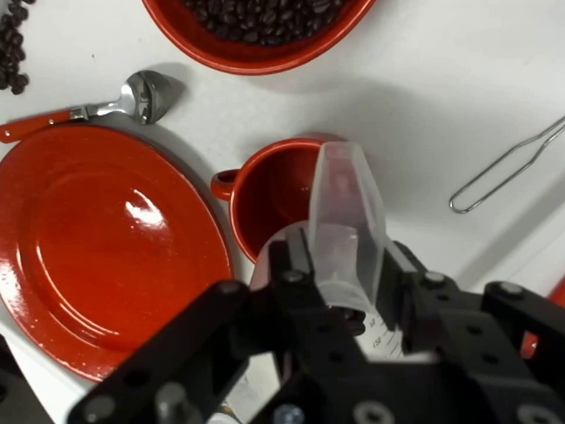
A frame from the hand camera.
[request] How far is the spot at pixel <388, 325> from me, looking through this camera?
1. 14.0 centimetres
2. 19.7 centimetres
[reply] 1.
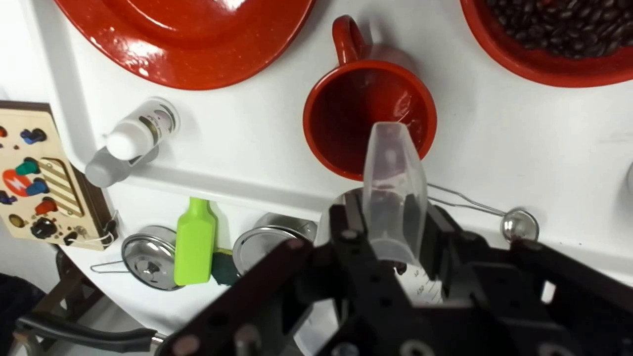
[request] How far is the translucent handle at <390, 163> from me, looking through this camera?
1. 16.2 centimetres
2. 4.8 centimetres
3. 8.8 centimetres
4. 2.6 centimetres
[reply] 1.
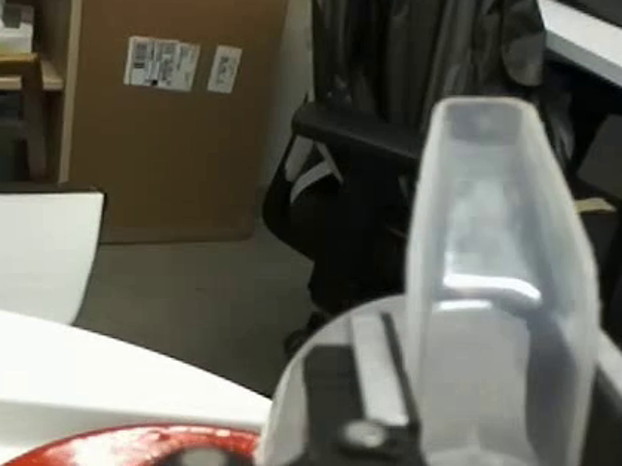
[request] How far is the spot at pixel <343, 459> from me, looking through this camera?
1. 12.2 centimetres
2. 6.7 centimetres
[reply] 1.
